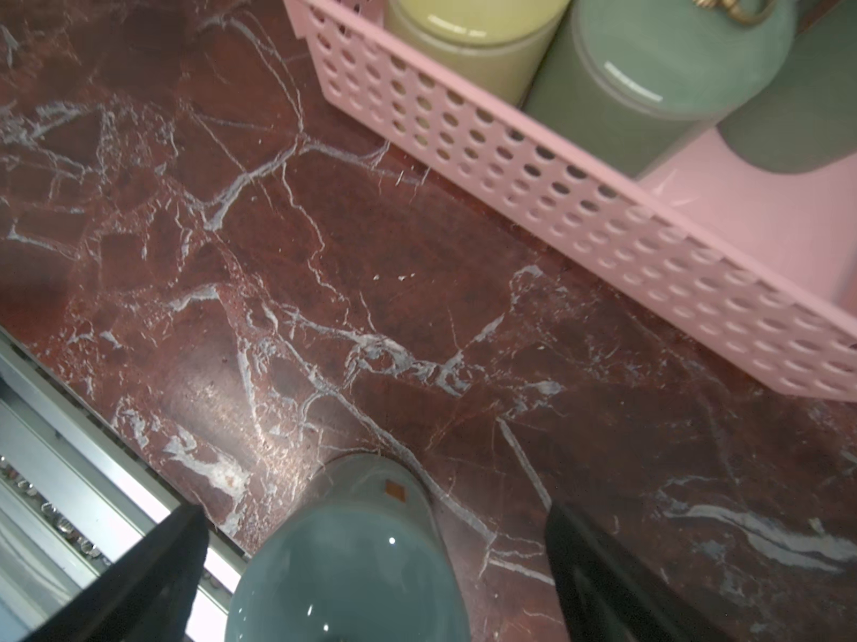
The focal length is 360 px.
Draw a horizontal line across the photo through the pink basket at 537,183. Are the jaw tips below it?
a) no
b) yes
b
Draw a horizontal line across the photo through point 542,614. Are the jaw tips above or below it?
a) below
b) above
b
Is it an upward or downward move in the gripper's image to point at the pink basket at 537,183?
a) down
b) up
b
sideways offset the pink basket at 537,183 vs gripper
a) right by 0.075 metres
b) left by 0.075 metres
a
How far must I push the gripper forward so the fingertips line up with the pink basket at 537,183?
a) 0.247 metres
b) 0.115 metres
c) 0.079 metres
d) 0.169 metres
b
